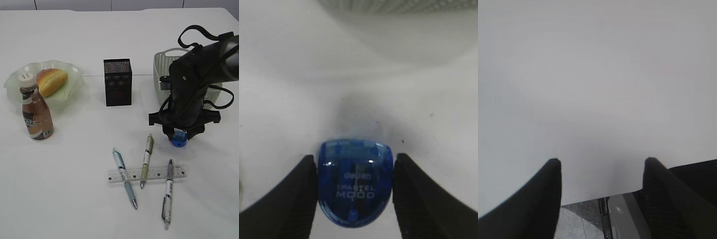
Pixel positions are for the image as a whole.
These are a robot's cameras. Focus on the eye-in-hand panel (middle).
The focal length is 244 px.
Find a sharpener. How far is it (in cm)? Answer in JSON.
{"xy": [354, 181], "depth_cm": 11.1}
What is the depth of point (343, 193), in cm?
11.1
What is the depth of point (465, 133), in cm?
13.0
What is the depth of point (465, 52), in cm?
12.6
